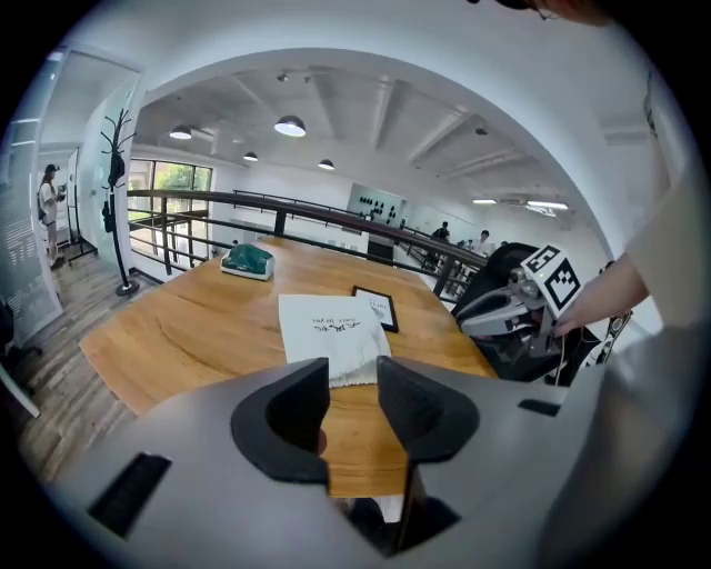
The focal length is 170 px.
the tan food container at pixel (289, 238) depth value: not in frame
